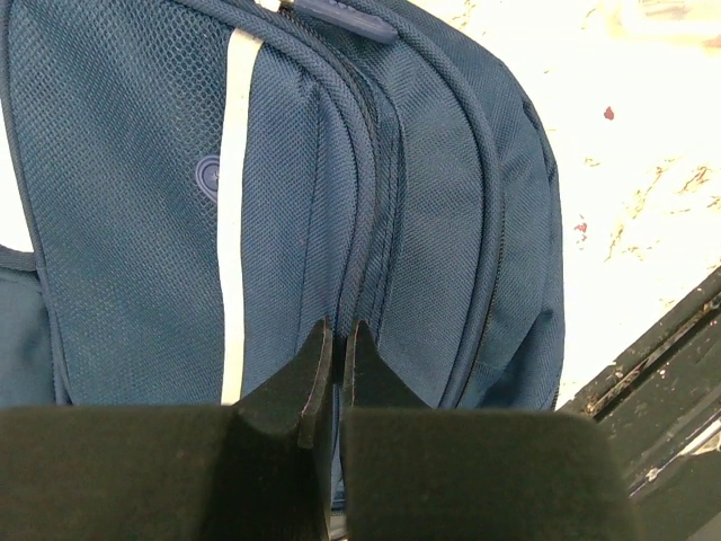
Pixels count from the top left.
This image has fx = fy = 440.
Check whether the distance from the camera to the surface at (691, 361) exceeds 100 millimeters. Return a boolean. True
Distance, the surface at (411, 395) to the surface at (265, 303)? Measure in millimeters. ~73 millimeters
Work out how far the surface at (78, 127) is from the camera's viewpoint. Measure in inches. ~5.6 inches
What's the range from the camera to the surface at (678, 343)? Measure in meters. ~0.330 meters
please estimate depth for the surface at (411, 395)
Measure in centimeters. ~8.4 centimeters
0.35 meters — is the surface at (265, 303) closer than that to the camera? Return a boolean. True
